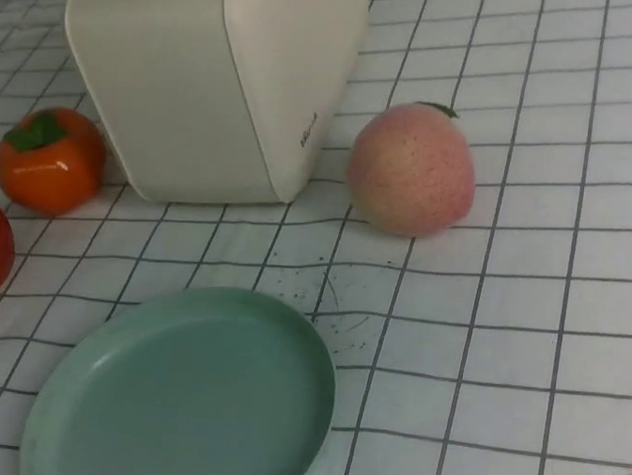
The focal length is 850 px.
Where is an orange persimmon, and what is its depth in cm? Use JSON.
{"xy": [50, 155], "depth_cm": 62.1}
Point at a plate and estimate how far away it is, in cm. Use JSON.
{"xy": [179, 421], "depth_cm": 49.1}
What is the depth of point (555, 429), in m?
0.426
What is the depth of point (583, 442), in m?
0.417
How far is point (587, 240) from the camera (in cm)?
49.8
